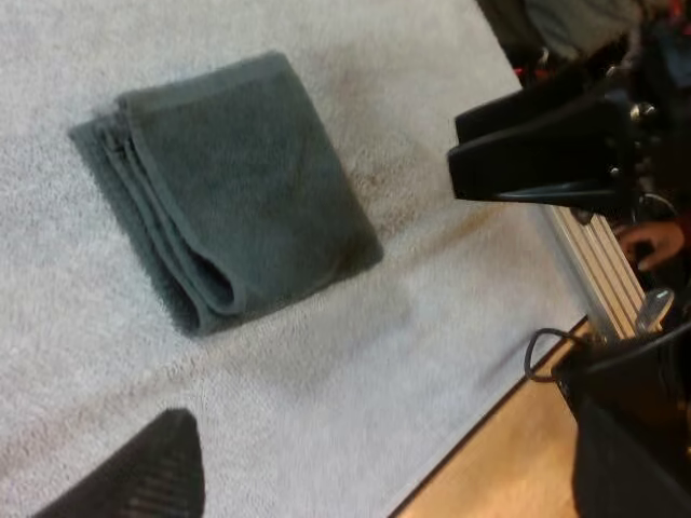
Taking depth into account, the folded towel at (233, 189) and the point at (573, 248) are 313 mm apart.
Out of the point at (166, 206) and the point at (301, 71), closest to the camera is the point at (166, 206).
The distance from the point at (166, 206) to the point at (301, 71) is 163 mm.
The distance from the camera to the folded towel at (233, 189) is 398 mm.
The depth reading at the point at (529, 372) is 509 mm.
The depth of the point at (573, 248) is 568 mm.
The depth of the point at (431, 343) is 461 mm.
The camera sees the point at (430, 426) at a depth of 436 mm.
